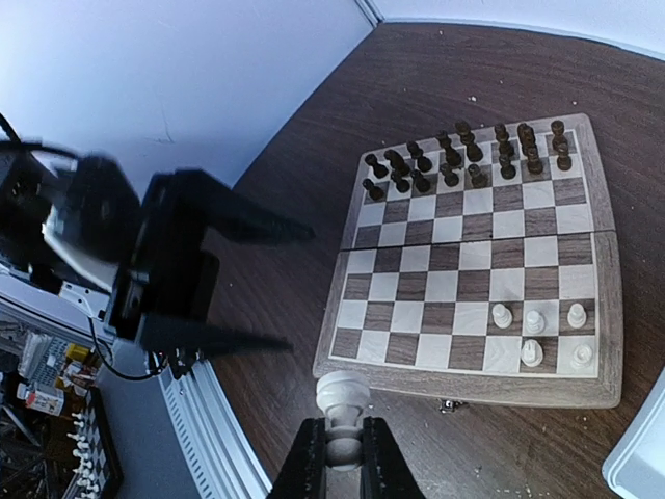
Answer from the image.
### What distance separates the spot at pixel (x=259, y=169) from the camera?
Approx. 64.8 cm.

### farther from camera: the spot at pixel (x=585, y=359) or the spot at pixel (x=294, y=293)?
The spot at pixel (x=294, y=293).

### farther from camera: the spot at pixel (x=211, y=89) than the spot at pixel (x=494, y=204)? Write 1 for yes and 0 for no.
1

### quick q: the spot at pixel (x=507, y=324) under 14 cm from the cam? Write 1 for yes and 0 for no.
0

### Based on this photo, what's the distance between the spot at pixel (x=593, y=292) and the spot at pixel (x=259, y=169)?
Approx. 57.7 cm.

